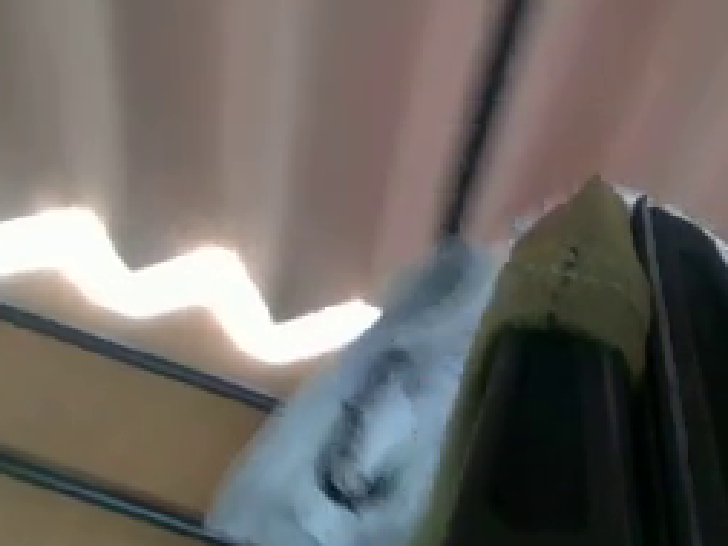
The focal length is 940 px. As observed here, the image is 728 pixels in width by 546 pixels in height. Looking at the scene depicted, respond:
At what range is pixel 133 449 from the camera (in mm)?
952

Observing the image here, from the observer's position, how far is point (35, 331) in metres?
1.026

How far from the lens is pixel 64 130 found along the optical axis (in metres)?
1.067

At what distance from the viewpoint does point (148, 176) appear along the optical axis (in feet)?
3.546

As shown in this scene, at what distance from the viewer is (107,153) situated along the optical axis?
107.7cm

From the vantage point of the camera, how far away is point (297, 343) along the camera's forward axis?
1054 millimetres

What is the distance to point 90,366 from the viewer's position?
3.304 feet

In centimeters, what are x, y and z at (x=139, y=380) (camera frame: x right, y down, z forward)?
(-21.7, 10.9, 100.0)

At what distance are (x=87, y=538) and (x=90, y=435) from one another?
0.105 metres

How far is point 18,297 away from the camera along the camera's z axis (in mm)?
1048

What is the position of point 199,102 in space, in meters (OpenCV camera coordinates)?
(-0.157, -0.170, 0.984)

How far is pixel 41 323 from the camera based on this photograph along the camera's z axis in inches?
40.63

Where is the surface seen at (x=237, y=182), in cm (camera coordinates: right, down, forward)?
(-13.2, -9.9, 107.4)
